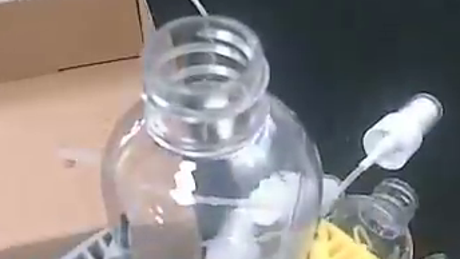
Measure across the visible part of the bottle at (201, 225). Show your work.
Real size ≈ 3.8 cm
Edges: (125, 244), (319, 197)
Apparent size = √((319 − 125)² + (244 − 197)²) = 200 px
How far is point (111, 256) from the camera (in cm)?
11.6
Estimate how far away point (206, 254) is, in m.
0.109
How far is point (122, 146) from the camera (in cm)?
11.1
